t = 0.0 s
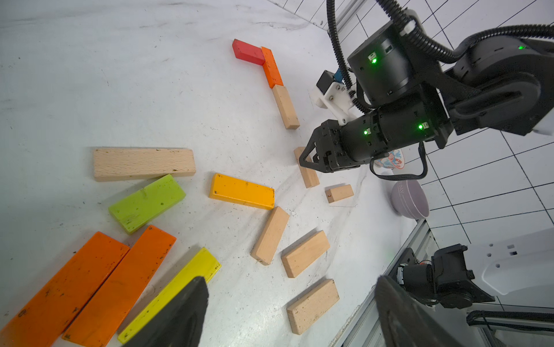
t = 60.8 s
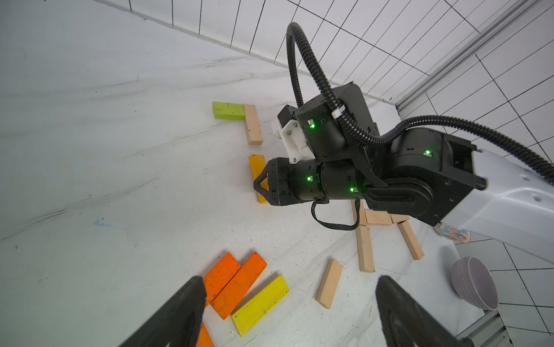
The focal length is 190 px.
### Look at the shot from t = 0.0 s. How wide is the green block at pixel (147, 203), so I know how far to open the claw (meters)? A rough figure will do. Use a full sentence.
The span of the green block at pixel (147, 203) from edge to edge is 0.03m.

